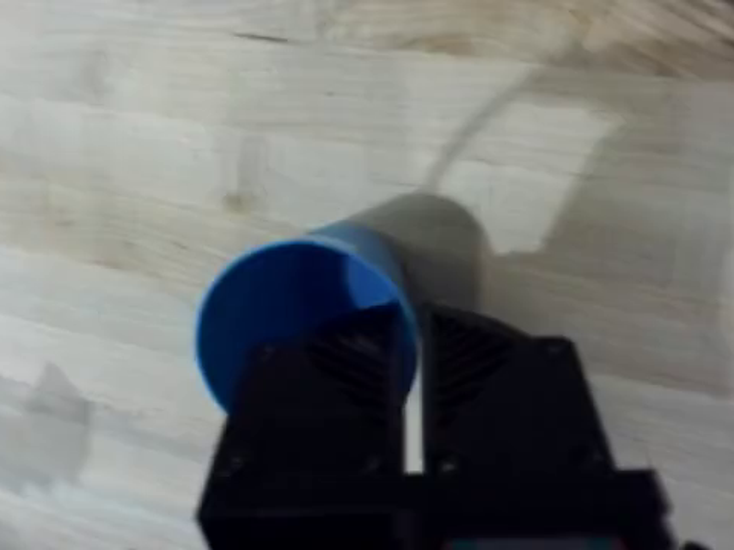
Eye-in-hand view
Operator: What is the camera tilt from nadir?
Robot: 23°
